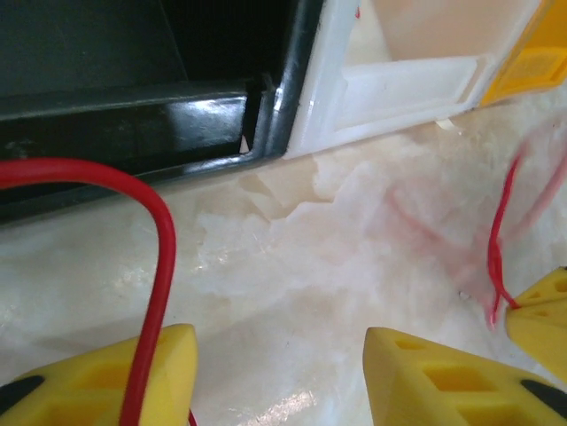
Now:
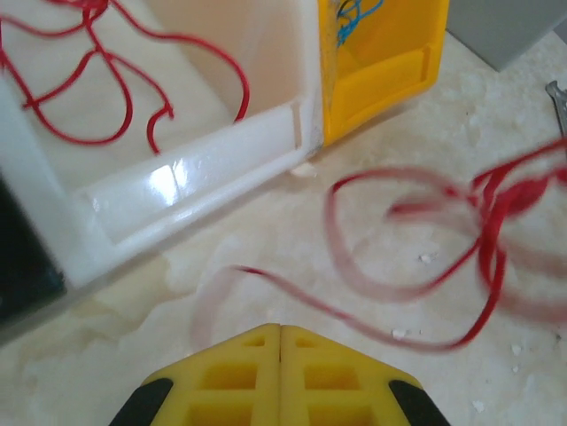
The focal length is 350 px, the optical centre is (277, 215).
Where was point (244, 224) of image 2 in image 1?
[377, 156]
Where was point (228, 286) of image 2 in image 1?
[357, 206]
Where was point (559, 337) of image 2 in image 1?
hidden
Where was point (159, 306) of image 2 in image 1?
[305, 203]
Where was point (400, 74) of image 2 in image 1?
[544, 66]
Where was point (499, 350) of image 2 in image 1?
hidden
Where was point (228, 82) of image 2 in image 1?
[403, 13]
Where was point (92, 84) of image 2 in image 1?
out of view
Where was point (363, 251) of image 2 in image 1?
[455, 217]
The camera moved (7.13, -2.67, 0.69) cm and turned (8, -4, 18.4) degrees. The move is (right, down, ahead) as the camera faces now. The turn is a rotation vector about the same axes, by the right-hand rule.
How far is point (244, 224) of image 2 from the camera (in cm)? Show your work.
Match in image 1: (377, 156)
Lens distortion: small
Without the rotation = (377, 156) rotated by (-8, 4, -18.4) degrees = (385, 172)
Disparity in x = 385 - 244 = 141 px
Pixels from centre = 385 - 277 = 108 px
Depth = (focal length · move right - pixels from centre · move ahead) / disparity = (350 · 7.13 - 108 · 0.69) / 141 = (2495.5 - 74.52) / 141 = 2420.98 / 141 = 17.2 cm
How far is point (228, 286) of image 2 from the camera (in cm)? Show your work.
Match in image 1: (357, 206)
Lens distortion: small
Without the rotation = (357, 206) rotated by (-8, 4, -18.4) degrees = (384, 225)
Disparity in x = 384 - 228 = 156 px
Pixels from centre = 384 - 277 = 107 px
Depth = (focal length · move right - pixels from centre · move ahead) / disparity = (350 · 7.13 - 107 · 0.69) / 156 = (2495.5 - 73.83) / 156 = 2421.67 / 156 = 15.5 cm
